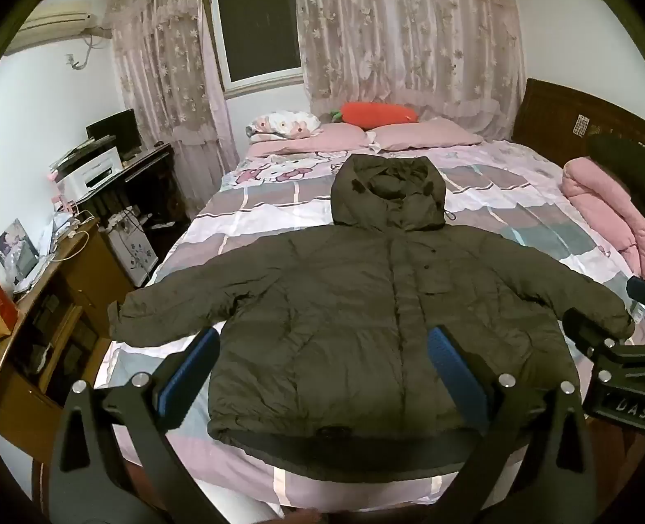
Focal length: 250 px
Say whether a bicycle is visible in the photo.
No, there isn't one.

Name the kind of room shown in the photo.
A bedroom.

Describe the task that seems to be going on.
A jacket is laid out flat, apparently to be folded.

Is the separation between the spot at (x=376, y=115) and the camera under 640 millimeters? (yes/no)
No.

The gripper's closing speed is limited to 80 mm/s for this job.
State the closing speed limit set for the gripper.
The gripper's closing speed limit is 80 mm/s.

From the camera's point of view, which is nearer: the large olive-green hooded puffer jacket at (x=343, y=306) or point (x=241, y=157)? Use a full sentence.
In this photo, of the large olive-green hooded puffer jacket at (x=343, y=306) and point (x=241, y=157), the one closer to the camera is the large olive-green hooded puffer jacket at (x=343, y=306).

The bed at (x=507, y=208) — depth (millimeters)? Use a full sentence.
The scene depth at the bed at (x=507, y=208) is 657 millimeters.

